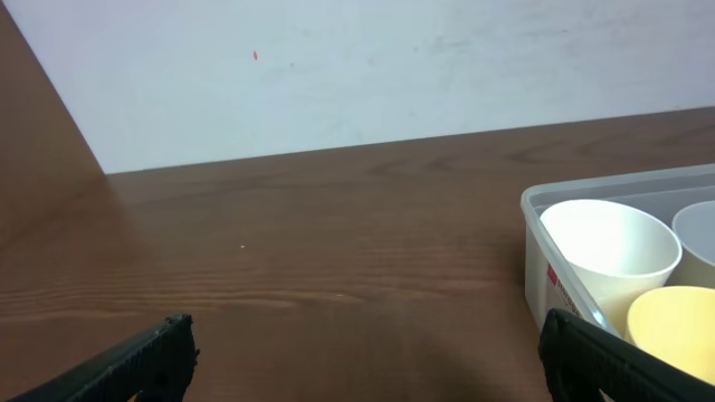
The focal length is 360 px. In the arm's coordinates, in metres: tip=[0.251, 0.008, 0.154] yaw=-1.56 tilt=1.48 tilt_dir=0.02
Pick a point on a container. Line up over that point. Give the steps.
Container: at (659, 191)
Going straight down, the gripper lands: below the picture
Error right in the picture: about 0.210 m
Error up in the picture: about 0.162 m
Picture right, in the arm's axes = (cos(yaw), sin(yaw)) = (cos(-1.56), sin(-1.56)) = (0.011, -1.000)
Picture up, in the arm's axes = (-sin(yaw), cos(yaw)) = (1.000, 0.011)
Move = error right * picture right + error up * picture up = 0.210 * (0.011, -1.000) + 0.162 * (1.000, 0.011) = (0.164, -0.208) m
Target = tip + move = (0.251, 0.008) + (0.164, -0.208) = (0.415, -0.200) m
Length of the move = sqrt(0.164^2 + (-0.208)^2) = 0.265 m
Lined up before the move (within 0.02 m)? 0.265 >= 0.02, so no
